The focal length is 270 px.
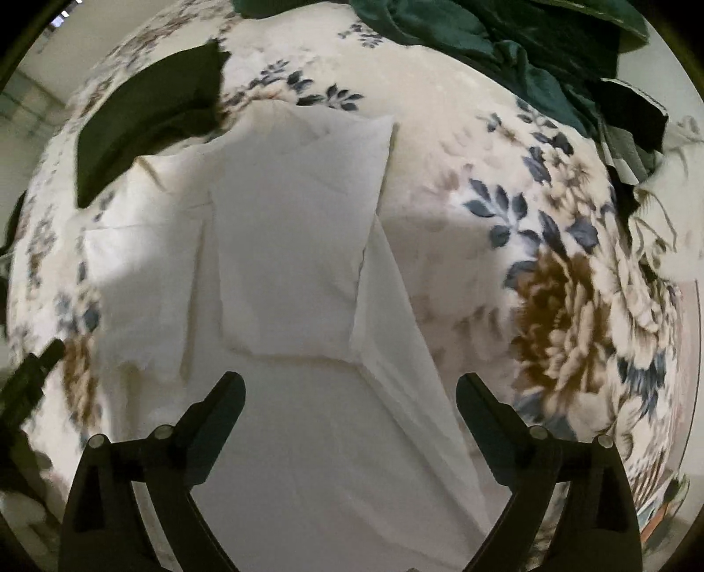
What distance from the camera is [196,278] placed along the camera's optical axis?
0.213 metres

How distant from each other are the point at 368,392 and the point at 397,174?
0.203 metres

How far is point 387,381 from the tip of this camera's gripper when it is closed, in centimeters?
8.8

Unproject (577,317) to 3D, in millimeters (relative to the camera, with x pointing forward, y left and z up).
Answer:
(203, -239, -21)

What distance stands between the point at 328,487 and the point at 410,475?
73 mm

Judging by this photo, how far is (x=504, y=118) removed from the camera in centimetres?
24.5

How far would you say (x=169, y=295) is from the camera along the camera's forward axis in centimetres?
21.0

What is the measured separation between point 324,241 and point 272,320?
0.080 meters

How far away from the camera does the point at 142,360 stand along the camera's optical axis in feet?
0.704

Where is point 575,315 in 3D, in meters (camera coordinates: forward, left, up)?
(0.204, -0.236, -0.019)

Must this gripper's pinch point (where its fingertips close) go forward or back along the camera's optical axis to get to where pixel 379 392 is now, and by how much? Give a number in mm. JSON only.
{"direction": "forward", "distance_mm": 77}

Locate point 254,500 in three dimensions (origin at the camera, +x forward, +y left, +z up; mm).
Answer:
(197, 92, -201)

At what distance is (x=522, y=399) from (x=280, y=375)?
22.0 centimetres

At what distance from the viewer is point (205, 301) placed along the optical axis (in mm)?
216

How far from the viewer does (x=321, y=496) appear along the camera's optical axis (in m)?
0.193

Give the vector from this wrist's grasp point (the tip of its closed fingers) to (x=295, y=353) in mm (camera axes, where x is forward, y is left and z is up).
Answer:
(86, 44, -10)

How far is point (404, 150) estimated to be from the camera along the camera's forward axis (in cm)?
24.6

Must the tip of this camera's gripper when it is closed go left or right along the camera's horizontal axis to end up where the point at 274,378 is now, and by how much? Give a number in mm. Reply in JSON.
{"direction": "left", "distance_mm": 62}

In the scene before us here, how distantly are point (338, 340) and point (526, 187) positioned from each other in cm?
25.8

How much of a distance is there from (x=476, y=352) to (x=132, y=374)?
0.353m

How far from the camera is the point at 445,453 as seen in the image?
7.39 inches

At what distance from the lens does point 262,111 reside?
0.784 ft
